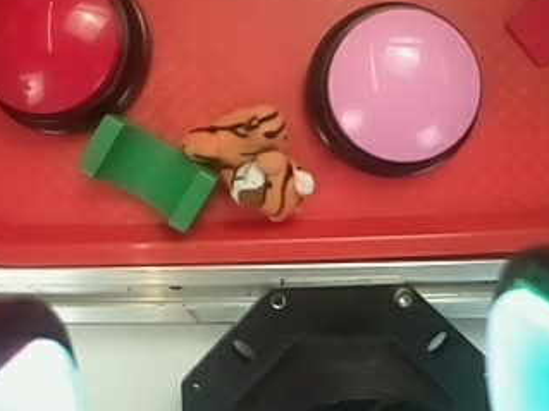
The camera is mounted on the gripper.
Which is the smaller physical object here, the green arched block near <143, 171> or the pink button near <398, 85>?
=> The green arched block
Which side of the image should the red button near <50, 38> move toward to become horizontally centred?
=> Right
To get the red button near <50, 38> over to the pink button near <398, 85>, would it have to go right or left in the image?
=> Right
